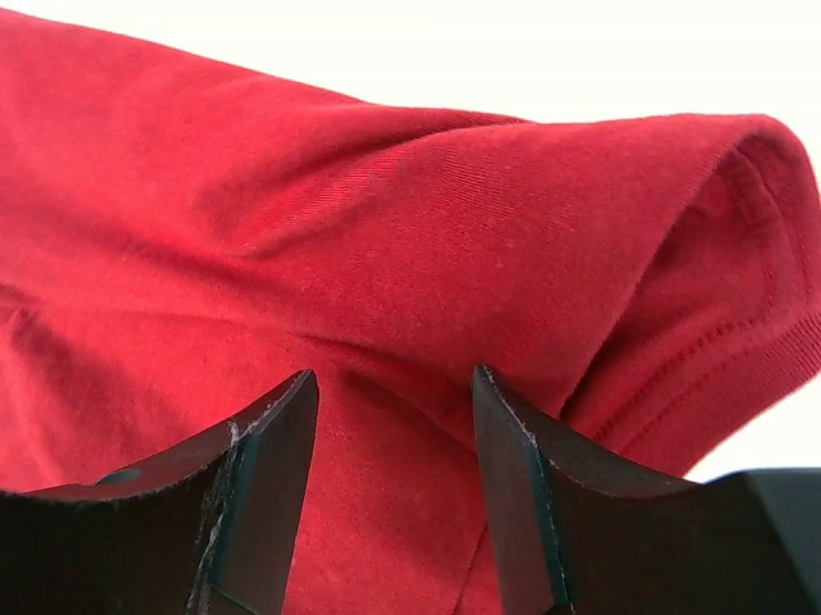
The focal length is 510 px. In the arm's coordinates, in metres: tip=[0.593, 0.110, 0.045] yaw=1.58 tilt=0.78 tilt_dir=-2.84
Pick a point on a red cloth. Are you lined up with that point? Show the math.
Red cloth: pixel (223, 229)
Where the gripper would land, going straight down: (395, 376)
Error right in the picture ≈ -0.053 m
Error up in the picture ≈ 0.043 m
Picture right, in the arm's axes = (cos(yaw), sin(yaw)) = (cos(1.58), sin(1.58)) = (-0.009, 1.000)
Picture up, in the arm's axes = (-sin(yaw), cos(yaw)) = (-1.000, -0.009)
Move = error right * picture right + error up * picture up = -0.053 * (-0.009, 1.000) + 0.043 * (-1.000, -0.009) = (-0.043, -0.053) m
New position = tip + move = (0.593, 0.110) + (-0.043, -0.053) = (0.550, 0.057) m
Distance to move = sqrt((-0.043)^2 + (-0.053)^2) = 0.068 m
Lined up (within 0.02 m)? 0.068 >= 0.02, so no
